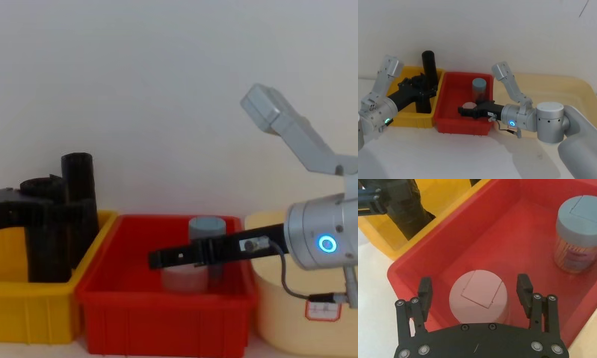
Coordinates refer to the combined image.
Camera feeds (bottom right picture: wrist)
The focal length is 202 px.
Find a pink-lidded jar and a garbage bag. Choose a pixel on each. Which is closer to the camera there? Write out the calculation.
Pink-lidded jar: at (478, 305), depth: about 16.8 cm
Garbage bag: at (406, 206), depth: about 23.2 cm
Depths: 16.8 < 23.2
Closer: pink-lidded jar
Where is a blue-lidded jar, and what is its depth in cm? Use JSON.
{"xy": [584, 231], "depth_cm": 17.5}
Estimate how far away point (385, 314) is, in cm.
27.6
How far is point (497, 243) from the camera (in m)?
0.293
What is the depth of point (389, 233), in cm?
36.1
